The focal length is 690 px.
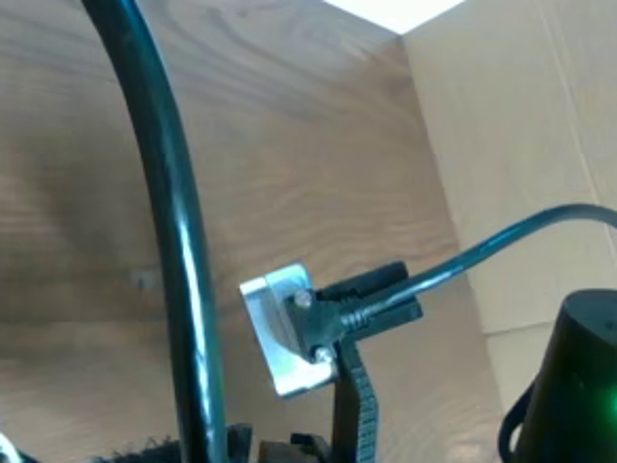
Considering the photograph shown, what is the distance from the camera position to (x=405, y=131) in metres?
0.87

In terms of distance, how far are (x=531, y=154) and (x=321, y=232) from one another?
0.33m

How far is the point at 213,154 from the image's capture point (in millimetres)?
560

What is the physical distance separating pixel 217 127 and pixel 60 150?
0.17 metres

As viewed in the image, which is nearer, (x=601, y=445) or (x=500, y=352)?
(x=601, y=445)

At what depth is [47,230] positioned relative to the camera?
0.41 m

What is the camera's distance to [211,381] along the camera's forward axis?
92 mm

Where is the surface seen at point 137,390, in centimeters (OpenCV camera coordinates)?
(-11.1, 10.3, 42.9)

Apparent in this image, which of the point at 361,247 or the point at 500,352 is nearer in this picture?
the point at 361,247

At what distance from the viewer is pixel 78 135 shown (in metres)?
0.45

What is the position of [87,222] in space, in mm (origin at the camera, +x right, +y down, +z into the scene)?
(-146, -6, 436)

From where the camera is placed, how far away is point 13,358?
365mm

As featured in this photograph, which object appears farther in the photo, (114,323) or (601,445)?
(114,323)

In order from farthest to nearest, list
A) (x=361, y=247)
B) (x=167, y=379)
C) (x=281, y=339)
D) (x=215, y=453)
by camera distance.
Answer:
(x=361, y=247) > (x=167, y=379) > (x=281, y=339) > (x=215, y=453)

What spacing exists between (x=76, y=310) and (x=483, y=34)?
2.150 feet

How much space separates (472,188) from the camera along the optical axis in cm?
89.2

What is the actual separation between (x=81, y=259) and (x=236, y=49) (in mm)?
289

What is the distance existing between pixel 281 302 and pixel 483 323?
0.71 meters

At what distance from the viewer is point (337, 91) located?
2.500ft

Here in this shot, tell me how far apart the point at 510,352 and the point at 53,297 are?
2.050ft

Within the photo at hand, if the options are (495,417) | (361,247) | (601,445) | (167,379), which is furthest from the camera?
(495,417)

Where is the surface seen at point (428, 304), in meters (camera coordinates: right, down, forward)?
(0.130, 0.082, 0.789)

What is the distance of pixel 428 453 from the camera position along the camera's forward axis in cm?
69.9
